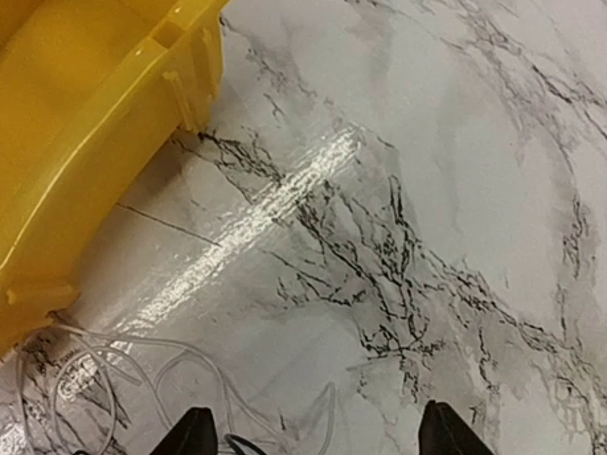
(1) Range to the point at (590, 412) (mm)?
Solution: 198 millimeters.
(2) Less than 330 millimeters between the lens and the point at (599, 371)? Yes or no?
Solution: Yes.
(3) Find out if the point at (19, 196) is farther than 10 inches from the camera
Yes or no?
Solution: No.
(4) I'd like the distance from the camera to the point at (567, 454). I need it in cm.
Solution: 19.4 centimeters.
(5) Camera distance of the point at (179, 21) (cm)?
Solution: 10.9 centimeters.
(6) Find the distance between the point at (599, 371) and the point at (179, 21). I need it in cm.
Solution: 25.0 centimeters.
